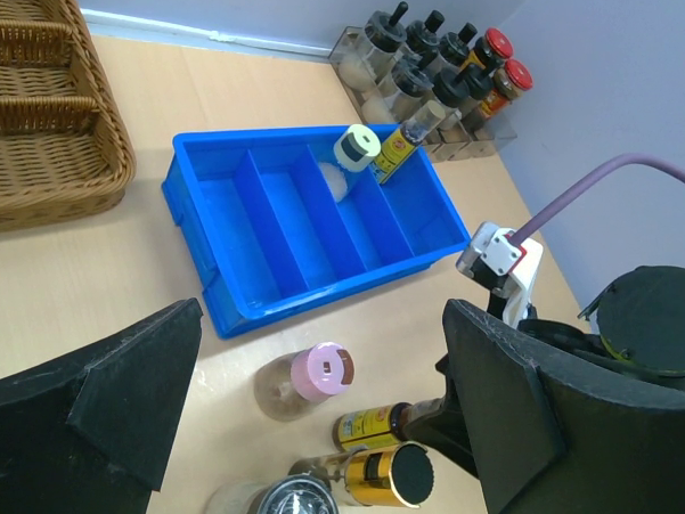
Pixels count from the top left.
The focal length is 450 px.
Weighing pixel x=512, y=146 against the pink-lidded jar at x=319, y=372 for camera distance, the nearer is the pink-lidded jar at x=319, y=372.
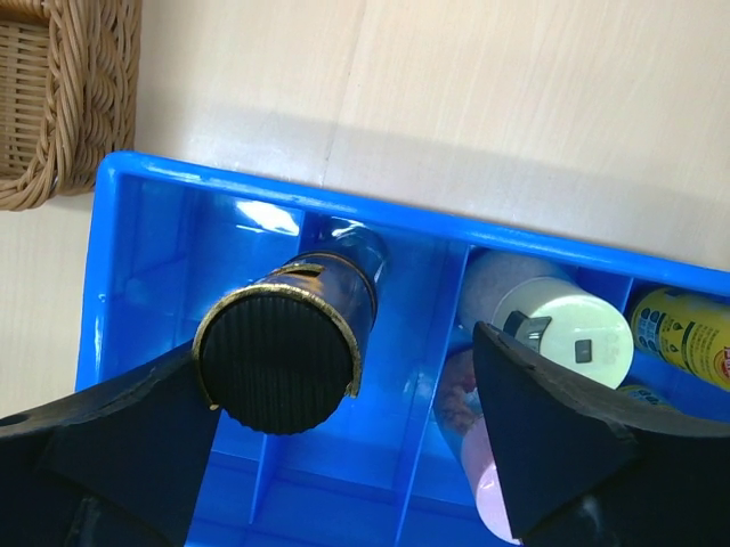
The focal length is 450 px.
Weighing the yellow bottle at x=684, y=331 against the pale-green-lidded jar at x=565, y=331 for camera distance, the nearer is the pale-green-lidded jar.
